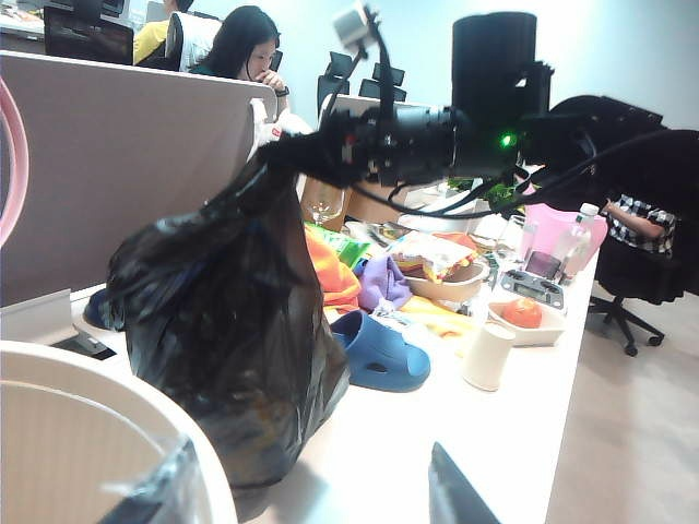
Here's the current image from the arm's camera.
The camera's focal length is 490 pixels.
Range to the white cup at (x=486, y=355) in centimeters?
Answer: The depth is 80.8 cm.
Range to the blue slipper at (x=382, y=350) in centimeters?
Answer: The depth is 74.6 cm.
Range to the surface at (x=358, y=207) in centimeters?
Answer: The depth is 131.5 cm.
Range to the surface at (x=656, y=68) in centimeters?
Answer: The depth is 405.7 cm.
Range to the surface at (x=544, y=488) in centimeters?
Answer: The depth is 64.8 cm.
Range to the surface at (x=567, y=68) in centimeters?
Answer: The depth is 426.3 cm.
